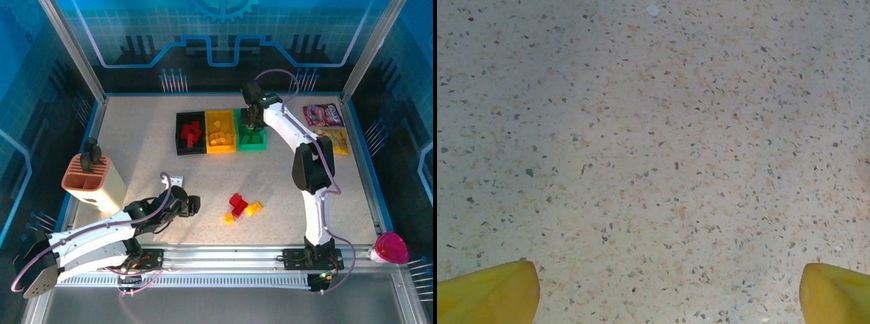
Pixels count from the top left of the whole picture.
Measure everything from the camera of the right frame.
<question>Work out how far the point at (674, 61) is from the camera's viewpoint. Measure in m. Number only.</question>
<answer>0.189</answer>
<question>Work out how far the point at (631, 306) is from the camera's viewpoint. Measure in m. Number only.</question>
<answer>0.155</answer>
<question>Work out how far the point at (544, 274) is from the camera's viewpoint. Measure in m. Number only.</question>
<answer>0.150</answer>
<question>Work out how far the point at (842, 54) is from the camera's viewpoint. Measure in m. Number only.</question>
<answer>0.219</answer>
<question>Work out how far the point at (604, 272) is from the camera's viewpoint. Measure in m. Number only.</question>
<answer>0.156</answer>
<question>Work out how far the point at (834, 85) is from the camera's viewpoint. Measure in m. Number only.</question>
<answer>0.211</answer>
